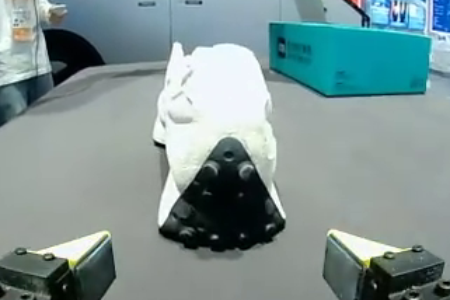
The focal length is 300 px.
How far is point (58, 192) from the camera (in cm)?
25.0
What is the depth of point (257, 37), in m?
2.727
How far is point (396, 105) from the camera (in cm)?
49.9
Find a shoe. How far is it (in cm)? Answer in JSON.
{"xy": [220, 203], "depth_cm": 18.0}
